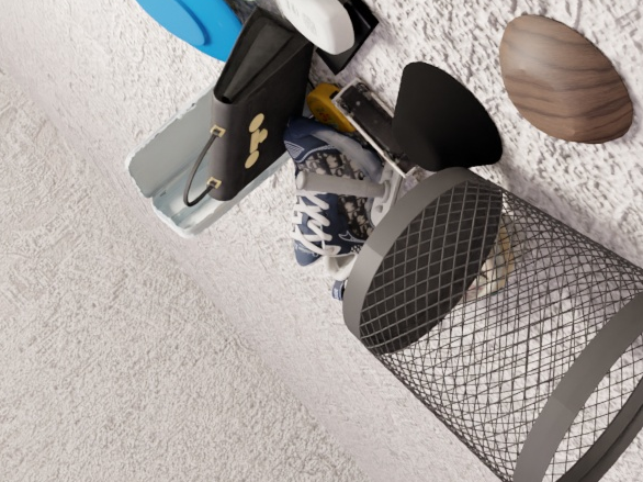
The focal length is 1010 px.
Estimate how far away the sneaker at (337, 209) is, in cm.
115.8
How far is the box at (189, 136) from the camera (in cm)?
127.5
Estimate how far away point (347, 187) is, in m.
1.051
